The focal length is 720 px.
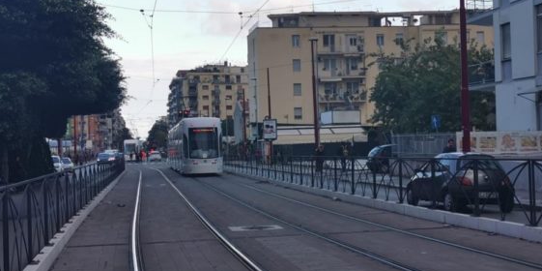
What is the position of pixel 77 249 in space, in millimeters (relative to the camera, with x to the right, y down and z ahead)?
(-3654, 2147, 13564)

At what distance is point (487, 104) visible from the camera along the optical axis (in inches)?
1660

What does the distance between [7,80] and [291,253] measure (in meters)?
17.9

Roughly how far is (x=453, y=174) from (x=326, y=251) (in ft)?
15.5

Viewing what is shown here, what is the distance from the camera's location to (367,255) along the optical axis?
1156 cm

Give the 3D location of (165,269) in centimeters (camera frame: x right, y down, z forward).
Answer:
(-159, 203, 1086)

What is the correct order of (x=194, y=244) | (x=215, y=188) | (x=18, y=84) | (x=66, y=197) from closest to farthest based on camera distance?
(x=194, y=244) → (x=66, y=197) → (x=18, y=84) → (x=215, y=188)

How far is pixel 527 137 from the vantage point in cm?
2730

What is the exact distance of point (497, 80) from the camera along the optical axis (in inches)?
1268

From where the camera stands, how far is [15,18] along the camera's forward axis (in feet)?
54.0

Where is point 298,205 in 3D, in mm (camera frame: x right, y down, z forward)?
(827, 2142, 21903)

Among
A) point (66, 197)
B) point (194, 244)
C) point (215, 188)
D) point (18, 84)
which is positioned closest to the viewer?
point (194, 244)

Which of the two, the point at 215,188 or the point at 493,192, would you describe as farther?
the point at 215,188

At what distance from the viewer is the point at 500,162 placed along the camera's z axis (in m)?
14.8

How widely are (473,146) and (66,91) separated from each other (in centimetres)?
1802

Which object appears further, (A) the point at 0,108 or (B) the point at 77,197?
(A) the point at 0,108

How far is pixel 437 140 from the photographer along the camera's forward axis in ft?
106

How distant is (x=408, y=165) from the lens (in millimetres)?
18624

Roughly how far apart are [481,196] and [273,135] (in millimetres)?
27012

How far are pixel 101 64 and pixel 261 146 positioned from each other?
25.3 metres

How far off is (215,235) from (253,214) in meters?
4.62

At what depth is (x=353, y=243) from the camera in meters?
13.1

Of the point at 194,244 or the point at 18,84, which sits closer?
the point at 194,244
